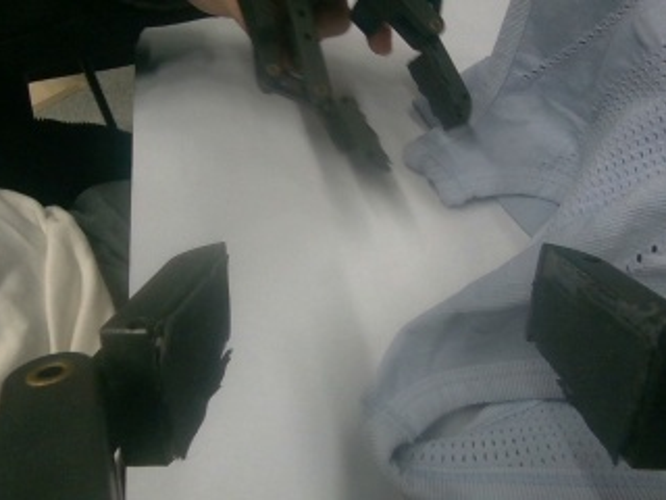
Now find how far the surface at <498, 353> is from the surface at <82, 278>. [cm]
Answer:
The actual distance between the surface at <82, 278> and the surface at <498, 353> is close to 22.8 cm.
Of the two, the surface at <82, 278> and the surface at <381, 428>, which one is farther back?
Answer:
Comparing the surface at <381, 428> and the surface at <82, 278>, the more distant object is the surface at <82, 278>.
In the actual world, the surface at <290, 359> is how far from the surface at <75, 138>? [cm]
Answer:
The distance of the surface at <290, 359> from the surface at <75, 138> is about 32.6 cm.
